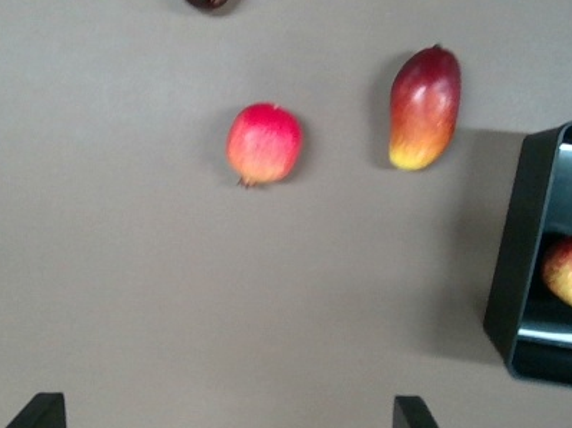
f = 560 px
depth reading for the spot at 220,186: 0.606 m
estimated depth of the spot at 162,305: 0.626 m
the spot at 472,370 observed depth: 0.628 m
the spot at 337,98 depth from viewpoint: 0.590 m
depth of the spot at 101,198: 0.611 m
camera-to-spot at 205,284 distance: 0.621 m
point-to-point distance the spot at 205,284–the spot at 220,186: 0.111 m
